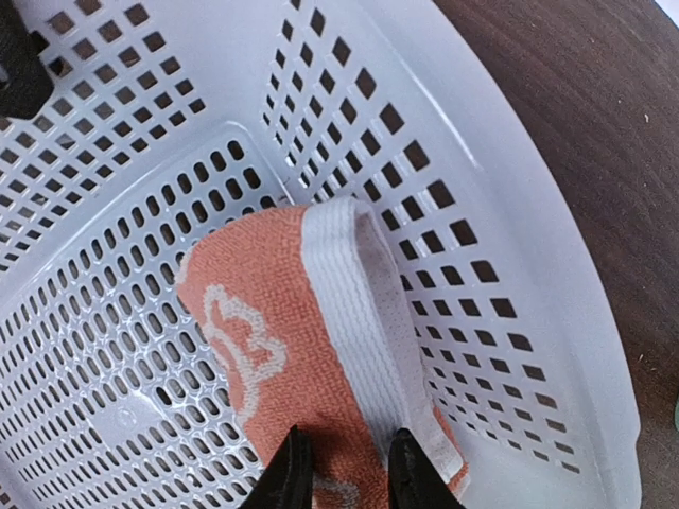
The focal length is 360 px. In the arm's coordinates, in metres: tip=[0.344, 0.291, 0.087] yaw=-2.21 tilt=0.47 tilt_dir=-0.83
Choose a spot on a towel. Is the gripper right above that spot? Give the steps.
Towel: at (291, 291)
Spot straight below the gripper: (350, 444)
Offset right in the picture ≈ -0.015 m
Offset up in the picture ≈ 0.045 m
Picture right, in the arm's axes = (cos(yaw), sin(yaw)) = (cos(-2.21), sin(-2.21)) = (-0.597, -0.803)
Picture up, in the arm's axes = (-sin(yaw), cos(yaw)) = (0.803, -0.597)
Move = offset right × picture right + offset up × picture up = -0.015 × (-0.597, -0.803) + 0.045 × (0.803, -0.597) = (0.045, -0.015) m
Target = tip + move = (0.344, 0.291) + (0.045, -0.015) = (0.389, 0.276) m
Length of the move = √(0.045² + (-0.015)²) = 0.047 m
Lined up (within 0.02 m)? 0.047 ≥ 0.02, so no
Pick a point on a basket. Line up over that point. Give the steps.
Basket: at (192, 117)
Spot straight below the gripper: (350, 444)
Offset right in the picture ≈ -0.063 m
Offset up in the picture ≈ 0.119 m
Picture right, in the arm's axes = (cos(yaw), sin(yaw)) = (cos(-2.21), sin(-2.21)) = (-0.597, -0.803)
Picture up, in the arm's axes = (-sin(yaw), cos(yaw)) = (0.803, -0.597)
Move = offset right × picture right + offset up × picture up = -0.063 × (-0.597, -0.803) + 0.119 × (0.803, -0.597) = (0.133, -0.020) m
Target = tip + move = (0.344, 0.291) + (0.133, -0.020) = (0.477, 0.271) m
Length of the move = √(0.133² + (-0.020)²) = 0.134 m
Lined up before the move (within 0.02 m)? 0.134 ≥ 0.02, so no
